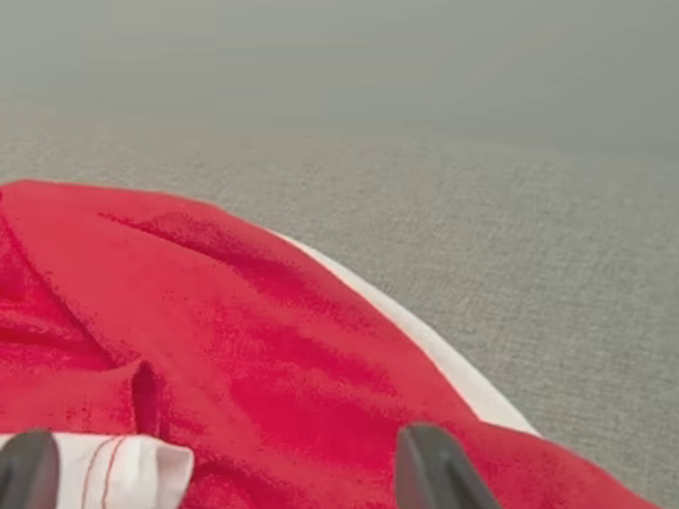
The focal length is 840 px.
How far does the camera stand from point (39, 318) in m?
0.25

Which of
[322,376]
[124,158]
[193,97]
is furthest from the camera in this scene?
[193,97]

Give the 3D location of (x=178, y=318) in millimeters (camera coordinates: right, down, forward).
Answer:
(-47, 19, 240)

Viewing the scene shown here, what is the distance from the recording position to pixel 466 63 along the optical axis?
0.61 meters

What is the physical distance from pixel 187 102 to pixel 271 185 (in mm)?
385

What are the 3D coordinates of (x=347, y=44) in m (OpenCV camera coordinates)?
(0.004, -0.154, 0.634)

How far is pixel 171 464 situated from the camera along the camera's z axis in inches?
6.60

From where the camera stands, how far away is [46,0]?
2.267 ft

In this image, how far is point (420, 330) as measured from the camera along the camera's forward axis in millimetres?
243

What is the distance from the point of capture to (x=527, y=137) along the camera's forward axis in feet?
2.08

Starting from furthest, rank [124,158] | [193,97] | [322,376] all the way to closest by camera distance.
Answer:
[193,97], [124,158], [322,376]

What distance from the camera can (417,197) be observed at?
33.4 cm

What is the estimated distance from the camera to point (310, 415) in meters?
0.21

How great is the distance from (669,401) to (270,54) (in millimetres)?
492

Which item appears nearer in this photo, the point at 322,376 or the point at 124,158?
the point at 322,376

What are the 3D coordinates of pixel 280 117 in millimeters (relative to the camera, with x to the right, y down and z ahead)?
(-49, -112, 690)

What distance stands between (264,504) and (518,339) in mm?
100

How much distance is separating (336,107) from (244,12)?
101 mm

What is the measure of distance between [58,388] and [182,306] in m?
0.04

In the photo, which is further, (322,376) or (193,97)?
(193,97)

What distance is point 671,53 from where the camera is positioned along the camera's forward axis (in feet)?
1.88

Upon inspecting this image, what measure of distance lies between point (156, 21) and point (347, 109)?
17.1 centimetres
